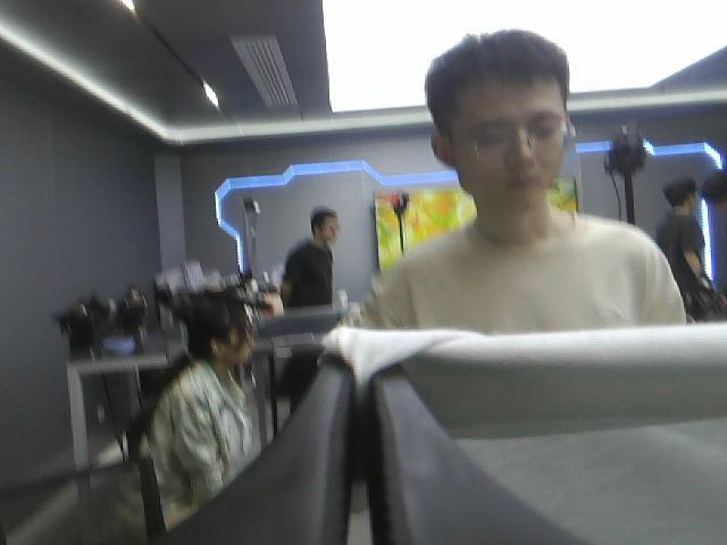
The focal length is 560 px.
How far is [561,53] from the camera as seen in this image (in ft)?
2.538

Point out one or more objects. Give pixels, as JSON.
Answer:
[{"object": "T-shirt", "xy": [545, 375]}]

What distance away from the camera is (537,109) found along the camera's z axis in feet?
2.444

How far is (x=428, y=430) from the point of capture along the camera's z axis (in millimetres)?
85

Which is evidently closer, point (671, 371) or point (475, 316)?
point (671, 371)

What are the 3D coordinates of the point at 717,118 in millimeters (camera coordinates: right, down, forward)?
(3048, -1073, 4828)

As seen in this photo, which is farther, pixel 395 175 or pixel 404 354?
pixel 395 175

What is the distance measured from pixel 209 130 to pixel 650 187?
406.0 cm

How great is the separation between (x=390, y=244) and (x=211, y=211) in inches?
69.85

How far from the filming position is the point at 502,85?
747 mm

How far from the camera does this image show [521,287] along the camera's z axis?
2.702 feet

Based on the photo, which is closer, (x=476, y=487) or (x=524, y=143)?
(x=476, y=487)

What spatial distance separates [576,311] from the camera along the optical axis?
2.615 ft

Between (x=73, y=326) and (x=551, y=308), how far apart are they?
8.226 ft

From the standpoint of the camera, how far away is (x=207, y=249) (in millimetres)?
5435

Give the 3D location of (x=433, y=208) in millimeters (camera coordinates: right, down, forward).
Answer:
(705, -343, 5299)

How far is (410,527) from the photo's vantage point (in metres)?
0.061

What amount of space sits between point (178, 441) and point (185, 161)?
14.939 feet
